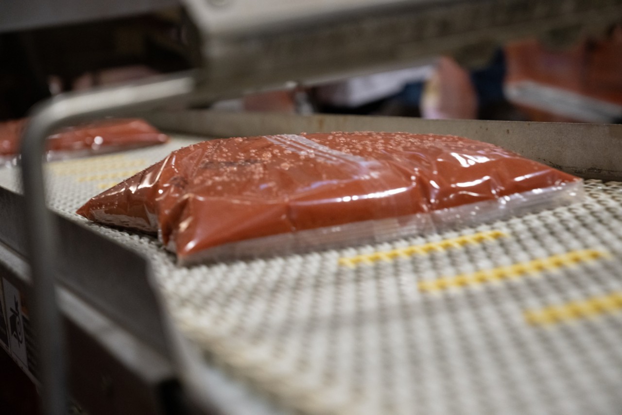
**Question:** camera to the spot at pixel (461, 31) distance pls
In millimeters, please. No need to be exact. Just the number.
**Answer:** 430

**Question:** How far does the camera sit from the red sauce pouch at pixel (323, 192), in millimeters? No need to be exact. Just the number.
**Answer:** 542

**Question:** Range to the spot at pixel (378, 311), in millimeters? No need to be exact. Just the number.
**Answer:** 457

